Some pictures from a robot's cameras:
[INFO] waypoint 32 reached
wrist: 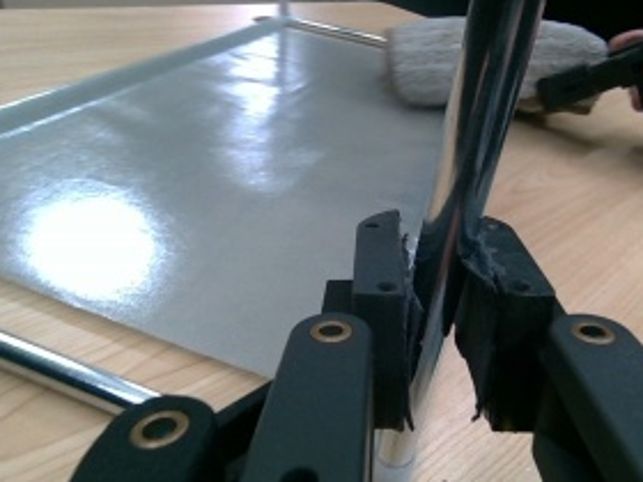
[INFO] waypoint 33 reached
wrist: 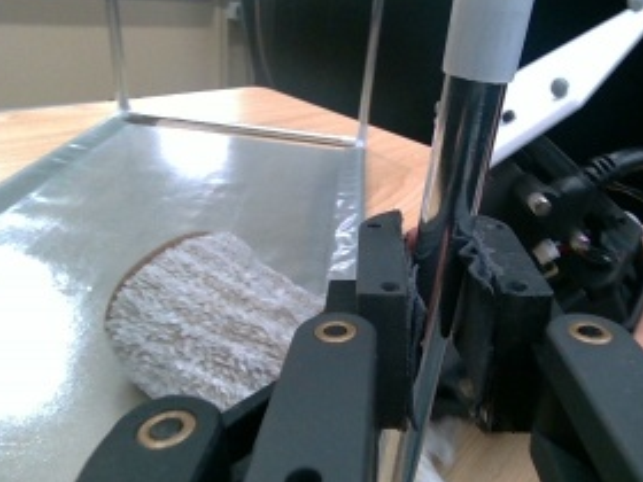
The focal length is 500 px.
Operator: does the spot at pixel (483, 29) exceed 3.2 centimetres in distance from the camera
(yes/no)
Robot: Yes
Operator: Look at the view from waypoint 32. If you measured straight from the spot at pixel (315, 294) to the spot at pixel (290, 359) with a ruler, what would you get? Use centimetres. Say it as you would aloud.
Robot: Fourteen centimetres
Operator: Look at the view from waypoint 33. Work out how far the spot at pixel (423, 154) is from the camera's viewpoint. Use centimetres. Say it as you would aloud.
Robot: Fifty-six centimetres
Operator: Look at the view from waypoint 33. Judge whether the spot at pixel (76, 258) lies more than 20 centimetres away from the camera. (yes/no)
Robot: Yes
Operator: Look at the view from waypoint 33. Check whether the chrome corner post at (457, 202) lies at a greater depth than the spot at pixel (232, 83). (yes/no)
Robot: No
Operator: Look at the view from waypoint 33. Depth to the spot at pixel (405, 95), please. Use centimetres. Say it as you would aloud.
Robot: One hundred twenty-two centimetres
